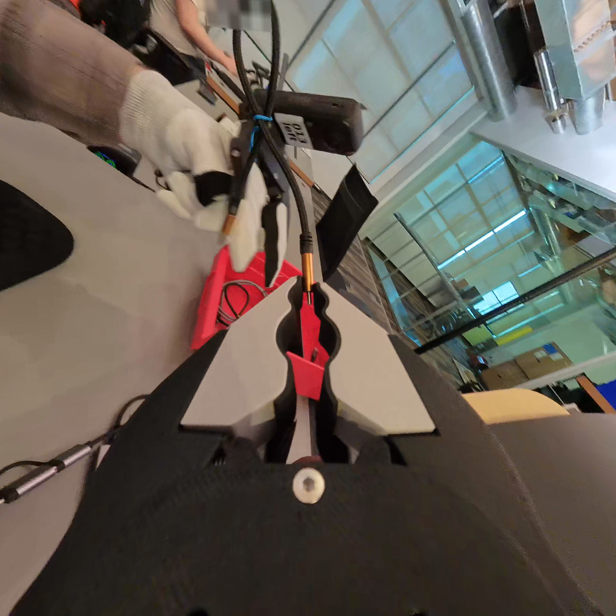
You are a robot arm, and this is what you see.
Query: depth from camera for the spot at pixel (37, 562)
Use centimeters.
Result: about 18.2 cm
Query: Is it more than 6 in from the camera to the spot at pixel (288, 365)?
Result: no
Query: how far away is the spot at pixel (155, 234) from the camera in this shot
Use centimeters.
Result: about 43.1 cm
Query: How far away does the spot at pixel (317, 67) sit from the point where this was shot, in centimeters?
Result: about 386.7 cm
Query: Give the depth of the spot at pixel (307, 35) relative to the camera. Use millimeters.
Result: about 3632 mm
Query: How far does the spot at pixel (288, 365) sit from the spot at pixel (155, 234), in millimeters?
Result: about 452 mm
